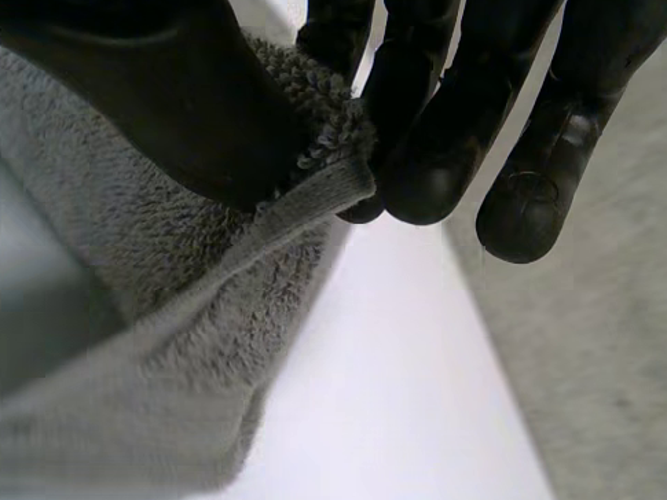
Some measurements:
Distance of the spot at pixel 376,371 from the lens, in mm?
394 mm

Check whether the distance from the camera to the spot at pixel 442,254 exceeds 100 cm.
Nope

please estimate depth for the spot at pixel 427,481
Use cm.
38.8 cm

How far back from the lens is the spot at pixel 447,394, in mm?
470 mm

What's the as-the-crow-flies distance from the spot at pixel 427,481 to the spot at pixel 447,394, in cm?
9.7 cm

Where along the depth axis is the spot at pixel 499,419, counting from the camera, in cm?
54.6 cm

